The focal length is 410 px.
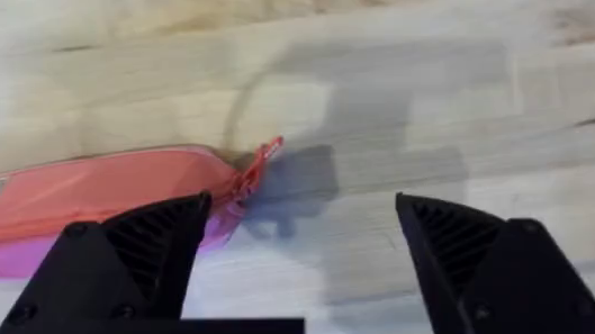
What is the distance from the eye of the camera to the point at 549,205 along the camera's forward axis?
322 mm

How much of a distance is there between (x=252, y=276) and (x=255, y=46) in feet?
0.59

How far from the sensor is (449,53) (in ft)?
1.01

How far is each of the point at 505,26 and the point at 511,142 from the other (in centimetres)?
8.7

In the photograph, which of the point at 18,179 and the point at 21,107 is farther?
the point at 21,107

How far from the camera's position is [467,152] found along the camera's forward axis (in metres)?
0.32

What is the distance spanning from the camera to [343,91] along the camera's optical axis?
311 mm

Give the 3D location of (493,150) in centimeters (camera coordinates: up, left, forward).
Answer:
(1.3, -15.1, 31.7)

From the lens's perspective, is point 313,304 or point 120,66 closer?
point 120,66

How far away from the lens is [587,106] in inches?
12.27

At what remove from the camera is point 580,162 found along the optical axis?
0.32m

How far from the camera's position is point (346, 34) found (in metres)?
0.30

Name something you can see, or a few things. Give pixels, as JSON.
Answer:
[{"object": "bag", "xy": [82, 200]}]

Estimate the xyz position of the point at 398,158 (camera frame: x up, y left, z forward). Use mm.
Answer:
(7, -78, 318)

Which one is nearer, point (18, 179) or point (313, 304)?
point (18, 179)

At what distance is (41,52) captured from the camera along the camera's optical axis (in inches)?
12.15

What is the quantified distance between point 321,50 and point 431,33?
83 millimetres

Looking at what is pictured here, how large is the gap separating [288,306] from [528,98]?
0.25 meters
